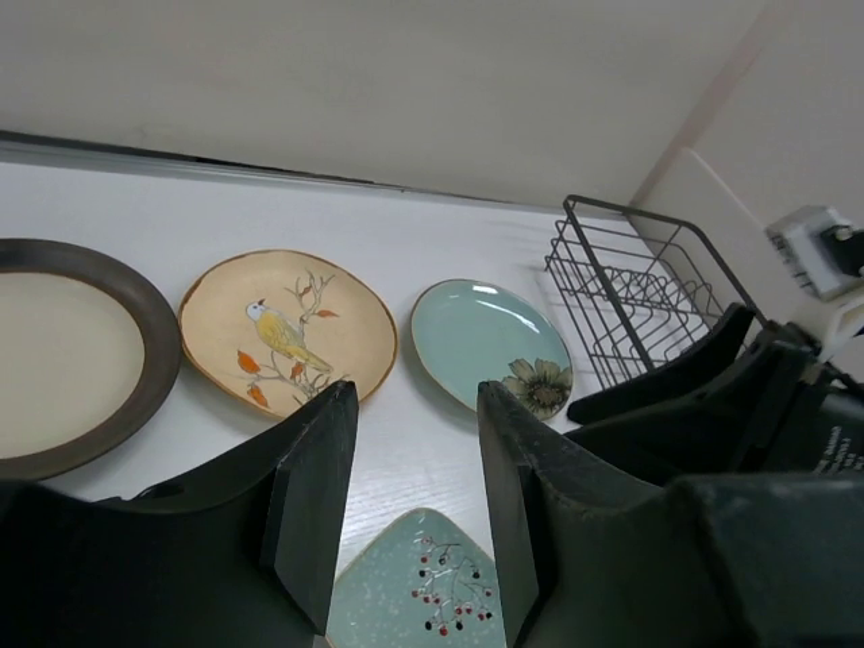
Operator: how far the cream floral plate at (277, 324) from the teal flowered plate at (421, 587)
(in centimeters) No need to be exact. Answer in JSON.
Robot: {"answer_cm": 27}
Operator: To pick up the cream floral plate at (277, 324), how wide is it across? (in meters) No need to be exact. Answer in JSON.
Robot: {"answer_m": 0.19}
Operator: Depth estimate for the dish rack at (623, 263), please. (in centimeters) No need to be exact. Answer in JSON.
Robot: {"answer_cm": 85}
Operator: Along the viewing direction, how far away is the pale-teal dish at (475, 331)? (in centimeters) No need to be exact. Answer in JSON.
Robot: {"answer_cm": 61}
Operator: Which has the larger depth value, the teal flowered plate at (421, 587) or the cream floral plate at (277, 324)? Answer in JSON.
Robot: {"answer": "cream floral plate"}
